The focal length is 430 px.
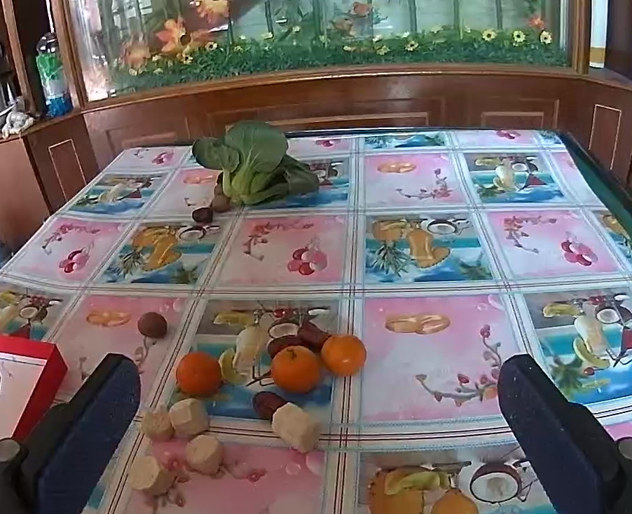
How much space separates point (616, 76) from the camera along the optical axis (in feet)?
3.84

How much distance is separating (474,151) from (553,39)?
3.278ft

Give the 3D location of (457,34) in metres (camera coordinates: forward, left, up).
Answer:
(1.234, -0.468, 0.727)

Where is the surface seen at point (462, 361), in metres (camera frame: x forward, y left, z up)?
(0.311, -0.112, -0.081)

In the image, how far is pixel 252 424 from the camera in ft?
0.93

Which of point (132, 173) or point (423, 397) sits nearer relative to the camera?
point (423, 397)

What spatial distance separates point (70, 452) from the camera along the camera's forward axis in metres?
0.07

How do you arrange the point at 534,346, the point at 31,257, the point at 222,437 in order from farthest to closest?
the point at 31,257
the point at 534,346
the point at 222,437

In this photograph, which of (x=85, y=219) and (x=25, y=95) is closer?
(x=85, y=219)

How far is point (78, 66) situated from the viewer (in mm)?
1293

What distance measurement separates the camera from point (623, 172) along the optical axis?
47.43 inches

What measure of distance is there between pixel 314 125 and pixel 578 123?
3.083 feet

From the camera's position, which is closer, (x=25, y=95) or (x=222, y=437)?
(x=222, y=437)

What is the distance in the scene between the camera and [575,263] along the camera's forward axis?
385mm

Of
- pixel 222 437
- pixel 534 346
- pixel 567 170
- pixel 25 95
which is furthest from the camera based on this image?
pixel 25 95

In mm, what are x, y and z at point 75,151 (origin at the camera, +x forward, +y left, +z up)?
(1402, 904, 384)

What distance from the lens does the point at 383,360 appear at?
1.058 ft

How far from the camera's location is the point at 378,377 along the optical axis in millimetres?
310

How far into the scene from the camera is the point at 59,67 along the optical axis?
49.22 inches

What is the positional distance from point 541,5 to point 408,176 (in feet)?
3.73

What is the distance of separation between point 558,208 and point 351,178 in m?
0.28

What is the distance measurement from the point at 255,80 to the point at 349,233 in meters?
1.00

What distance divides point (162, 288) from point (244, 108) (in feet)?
3.46
